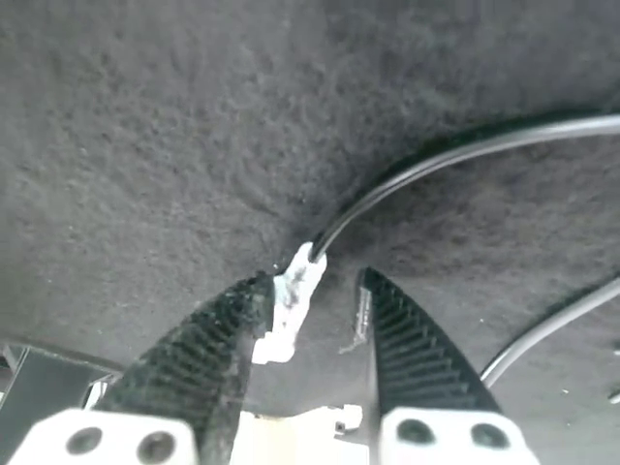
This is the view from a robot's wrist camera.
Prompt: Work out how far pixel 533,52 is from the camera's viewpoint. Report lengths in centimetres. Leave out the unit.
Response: 6.8

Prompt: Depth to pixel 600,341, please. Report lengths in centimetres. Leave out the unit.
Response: 14.4

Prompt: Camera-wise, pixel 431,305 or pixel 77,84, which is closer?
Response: pixel 77,84

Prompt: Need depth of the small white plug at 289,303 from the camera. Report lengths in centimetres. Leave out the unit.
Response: 12.5

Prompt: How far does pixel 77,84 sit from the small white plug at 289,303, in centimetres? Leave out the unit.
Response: 7.5

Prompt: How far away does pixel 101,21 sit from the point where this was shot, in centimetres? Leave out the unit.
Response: 7.2

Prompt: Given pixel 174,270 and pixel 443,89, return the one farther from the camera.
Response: pixel 174,270

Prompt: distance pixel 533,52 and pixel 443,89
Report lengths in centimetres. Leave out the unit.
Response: 1.4

